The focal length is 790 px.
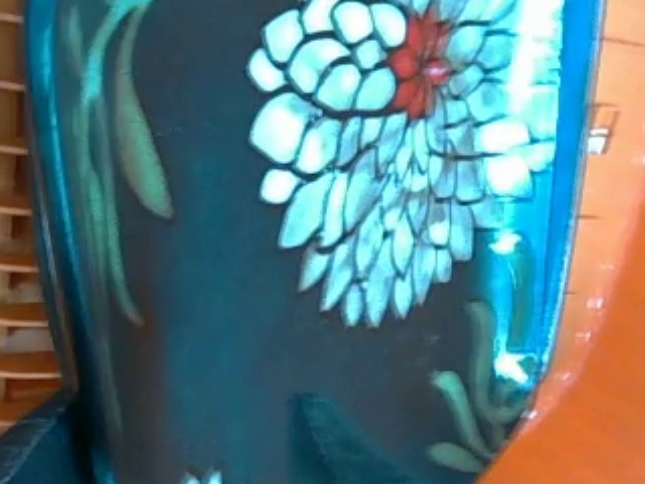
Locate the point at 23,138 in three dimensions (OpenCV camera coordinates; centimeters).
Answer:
(-7.7, -2.7, 19.8)

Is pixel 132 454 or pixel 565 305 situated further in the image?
pixel 565 305

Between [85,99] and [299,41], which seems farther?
[299,41]

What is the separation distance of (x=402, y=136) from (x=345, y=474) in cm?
11.7

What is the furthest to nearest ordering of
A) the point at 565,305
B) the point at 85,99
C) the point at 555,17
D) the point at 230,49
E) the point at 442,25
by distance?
the point at 565,305 > the point at 555,17 > the point at 442,25 > the point at 230,49 > the point at 85,99

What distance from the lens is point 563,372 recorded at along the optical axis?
0.346 meters

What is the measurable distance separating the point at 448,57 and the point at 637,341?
17.5cm

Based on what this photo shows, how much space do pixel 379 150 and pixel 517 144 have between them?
50 mm

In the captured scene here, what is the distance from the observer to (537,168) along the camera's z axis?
233 millimetres

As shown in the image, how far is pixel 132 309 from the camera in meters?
0.145

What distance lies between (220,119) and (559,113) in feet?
0.368

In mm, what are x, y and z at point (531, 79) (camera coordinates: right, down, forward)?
(55, -43, 225)

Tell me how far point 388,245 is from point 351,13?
0.189 ft

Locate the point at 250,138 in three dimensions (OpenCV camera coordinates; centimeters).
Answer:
(-1.5, -2.1, 16.6)

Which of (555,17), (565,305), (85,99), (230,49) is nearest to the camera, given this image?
(85,99)

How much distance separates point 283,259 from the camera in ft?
0.585

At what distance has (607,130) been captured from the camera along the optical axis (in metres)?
0.313

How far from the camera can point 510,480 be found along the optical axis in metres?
0.325

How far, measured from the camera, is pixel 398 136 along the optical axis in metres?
0.201

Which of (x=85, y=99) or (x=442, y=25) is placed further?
(x=442, y=25)

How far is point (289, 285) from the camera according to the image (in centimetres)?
18.1

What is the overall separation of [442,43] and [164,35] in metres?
0.082

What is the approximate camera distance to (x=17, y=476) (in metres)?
0.098
